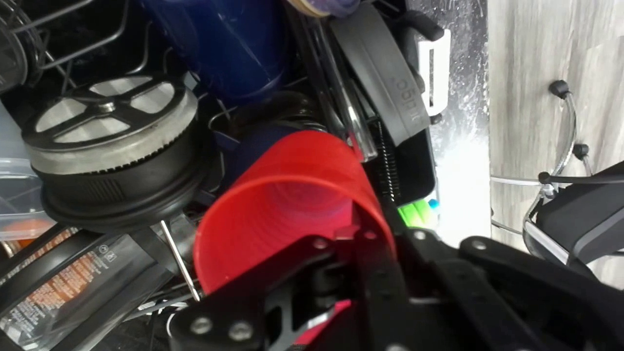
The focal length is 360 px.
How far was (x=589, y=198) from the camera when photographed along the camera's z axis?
1084 millimetres

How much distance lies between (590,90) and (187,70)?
1.61 metres

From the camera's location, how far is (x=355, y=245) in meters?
0.12

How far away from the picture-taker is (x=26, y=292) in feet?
0.69

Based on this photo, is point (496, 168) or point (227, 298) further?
point (496, 168)

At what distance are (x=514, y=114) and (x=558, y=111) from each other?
181 mm

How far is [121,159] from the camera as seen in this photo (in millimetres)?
181

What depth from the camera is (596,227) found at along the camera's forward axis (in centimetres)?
104.6

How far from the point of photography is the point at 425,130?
25.3cm

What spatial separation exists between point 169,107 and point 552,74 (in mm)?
1507

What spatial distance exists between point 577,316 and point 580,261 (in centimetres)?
127.4

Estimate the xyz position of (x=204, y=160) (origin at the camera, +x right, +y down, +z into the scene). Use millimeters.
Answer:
(-66, -10, 221)

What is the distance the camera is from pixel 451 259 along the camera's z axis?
107 mm

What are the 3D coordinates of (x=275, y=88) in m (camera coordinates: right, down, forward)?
(-0.029, -0.070, 0.281)

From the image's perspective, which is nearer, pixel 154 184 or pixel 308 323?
pixel 308 323

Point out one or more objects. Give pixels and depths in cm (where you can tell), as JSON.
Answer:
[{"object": "French press plunger", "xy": [109, 132], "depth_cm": 18.7}, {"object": "dark blue cup", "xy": [229, 43], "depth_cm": 21.5}, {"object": "grey lid", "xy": [380, 73], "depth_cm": 17.3}, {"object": "red cup", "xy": [298, 161]}]

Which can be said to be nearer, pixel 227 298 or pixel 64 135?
pixel 227 298

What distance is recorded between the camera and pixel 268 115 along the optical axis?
315mm
